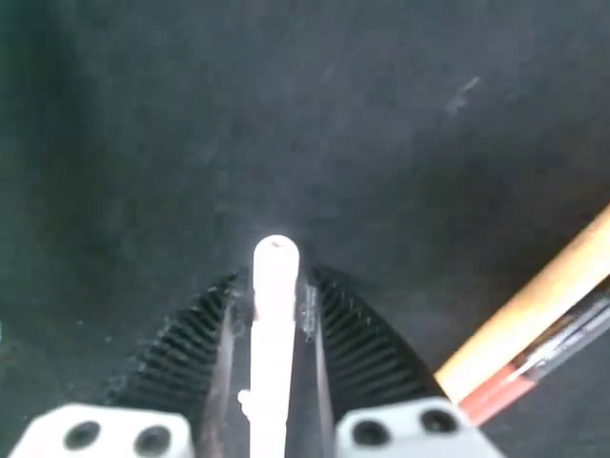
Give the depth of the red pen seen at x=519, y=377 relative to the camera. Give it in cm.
12.8cm
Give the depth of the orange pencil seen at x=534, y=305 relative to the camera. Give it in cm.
11.8cm
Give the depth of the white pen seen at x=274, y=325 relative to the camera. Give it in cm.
13.5cm
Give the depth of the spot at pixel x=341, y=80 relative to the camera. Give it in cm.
10.0cm
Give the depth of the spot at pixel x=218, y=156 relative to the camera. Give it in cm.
11.2cm
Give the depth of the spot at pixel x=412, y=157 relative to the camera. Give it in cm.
10.8cm
